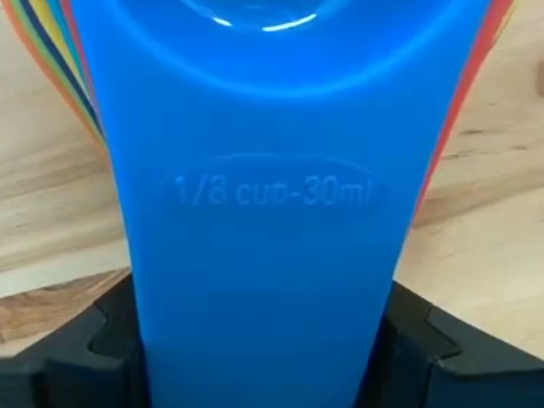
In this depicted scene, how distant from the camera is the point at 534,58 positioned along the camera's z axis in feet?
0.453

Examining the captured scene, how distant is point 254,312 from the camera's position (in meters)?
0.066

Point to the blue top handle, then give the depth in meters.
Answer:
[260,256], 0.062 meters

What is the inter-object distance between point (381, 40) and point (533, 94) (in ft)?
0.355

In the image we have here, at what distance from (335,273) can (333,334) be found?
0.011 meters

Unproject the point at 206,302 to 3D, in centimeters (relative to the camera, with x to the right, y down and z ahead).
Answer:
(-0.9, 1.4, 6.4)

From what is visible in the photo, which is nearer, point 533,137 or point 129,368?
point 129,368

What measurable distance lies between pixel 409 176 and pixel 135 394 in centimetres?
4.6

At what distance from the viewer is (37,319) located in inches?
5.46

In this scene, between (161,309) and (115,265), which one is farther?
(115,265)

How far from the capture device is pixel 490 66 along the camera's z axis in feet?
0.448

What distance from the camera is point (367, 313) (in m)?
0.070

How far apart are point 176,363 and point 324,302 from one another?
2.4cm

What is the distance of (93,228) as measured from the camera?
0.133m

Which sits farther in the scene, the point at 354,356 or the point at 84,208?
the point at 84,208

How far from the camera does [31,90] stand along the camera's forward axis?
11.8 centimetres

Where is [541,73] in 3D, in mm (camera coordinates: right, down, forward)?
(76, -37, 140)

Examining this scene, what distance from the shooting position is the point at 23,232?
129 millimetres
